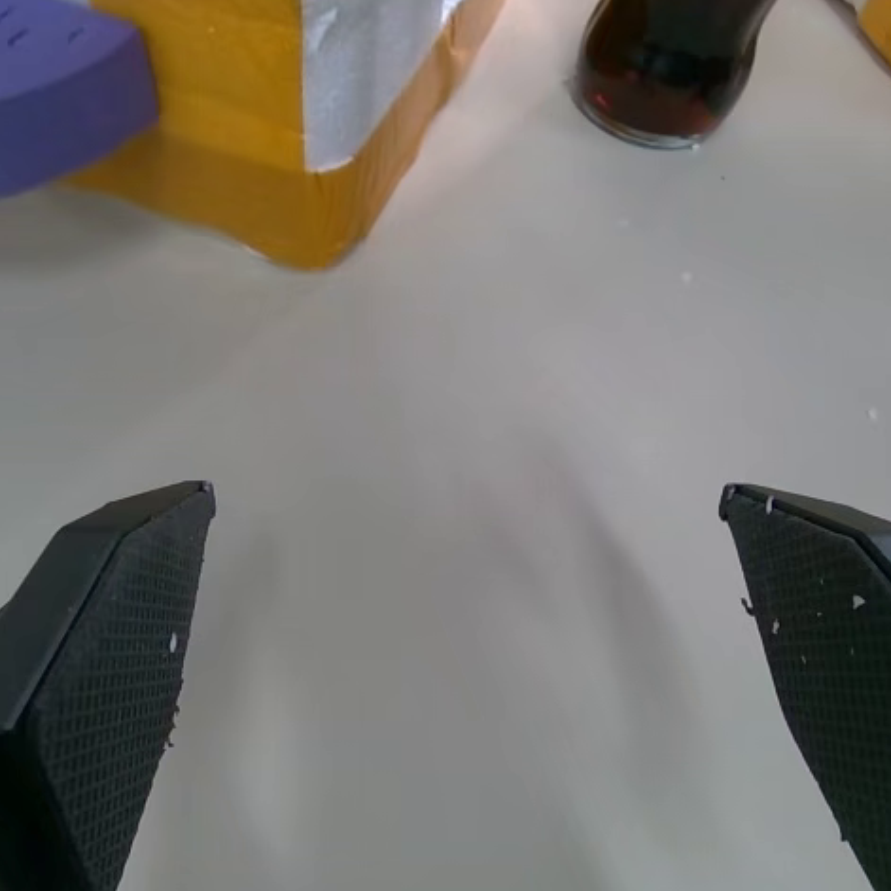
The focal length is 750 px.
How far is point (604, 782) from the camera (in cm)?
13.9
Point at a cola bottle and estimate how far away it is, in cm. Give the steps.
Position in the image: (668, 59)
Opposite edges: (577, 71), (750, 71)
Size in the image = 750 - 577 = 173 px
Physical size ≈ 5.4 cm
Distance from the camera = focal length × physical size / size in the image = 750 × 5.4 / 173 = 23.4 cm
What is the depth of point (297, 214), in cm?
19.2
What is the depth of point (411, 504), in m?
0.165
